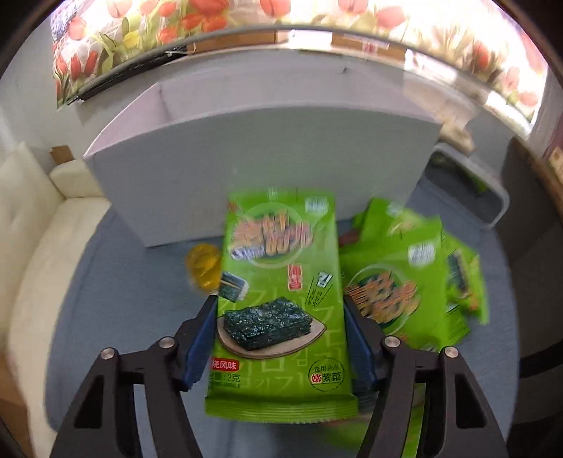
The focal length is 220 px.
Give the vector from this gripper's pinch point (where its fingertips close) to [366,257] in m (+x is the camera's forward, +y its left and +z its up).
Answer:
(0.015, -0.061, 0.027)

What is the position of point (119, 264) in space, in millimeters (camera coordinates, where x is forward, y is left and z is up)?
(192, 177, -23)

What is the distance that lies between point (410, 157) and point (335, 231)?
3.88 inches

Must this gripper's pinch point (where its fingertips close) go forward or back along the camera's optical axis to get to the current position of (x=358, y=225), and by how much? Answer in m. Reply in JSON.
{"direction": "forward", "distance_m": 0.060}

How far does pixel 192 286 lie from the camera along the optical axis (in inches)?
7.08

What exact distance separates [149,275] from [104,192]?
0.308ft

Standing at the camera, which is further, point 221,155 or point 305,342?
point 221,155

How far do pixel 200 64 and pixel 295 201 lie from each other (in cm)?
46.7

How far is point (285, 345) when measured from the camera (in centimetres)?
9.7

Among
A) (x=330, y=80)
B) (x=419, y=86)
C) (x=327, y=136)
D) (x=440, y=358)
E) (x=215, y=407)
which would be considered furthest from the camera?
(x=330, y=80)

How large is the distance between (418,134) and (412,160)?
0.090 feet

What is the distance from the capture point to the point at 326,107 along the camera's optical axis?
0.11 m

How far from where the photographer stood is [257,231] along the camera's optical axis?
0.13 meters

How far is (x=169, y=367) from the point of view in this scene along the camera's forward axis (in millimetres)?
64

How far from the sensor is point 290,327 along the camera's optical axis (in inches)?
3.97

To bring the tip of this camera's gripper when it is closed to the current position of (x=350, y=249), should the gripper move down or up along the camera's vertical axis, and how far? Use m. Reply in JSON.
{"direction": "up", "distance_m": 0.032}

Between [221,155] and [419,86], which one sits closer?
[221,155]

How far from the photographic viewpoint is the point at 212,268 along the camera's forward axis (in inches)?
6.34

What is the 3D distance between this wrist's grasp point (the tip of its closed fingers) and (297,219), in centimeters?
5.2

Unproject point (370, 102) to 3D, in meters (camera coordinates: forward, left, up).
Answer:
(0.212, -0.115, 0.176)

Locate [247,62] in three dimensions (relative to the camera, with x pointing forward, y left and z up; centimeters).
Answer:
(33.5, 6.7, 38.0)

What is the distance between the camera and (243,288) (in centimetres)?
11.1

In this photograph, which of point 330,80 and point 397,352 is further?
point 330,80

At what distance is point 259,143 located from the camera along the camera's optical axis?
0.12 meters

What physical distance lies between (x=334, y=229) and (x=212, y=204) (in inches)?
3.72

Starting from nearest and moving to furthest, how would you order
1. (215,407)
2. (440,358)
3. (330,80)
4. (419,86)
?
(440,358), (215,407), (419,86), (330,80)

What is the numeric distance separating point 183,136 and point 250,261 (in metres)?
0.09
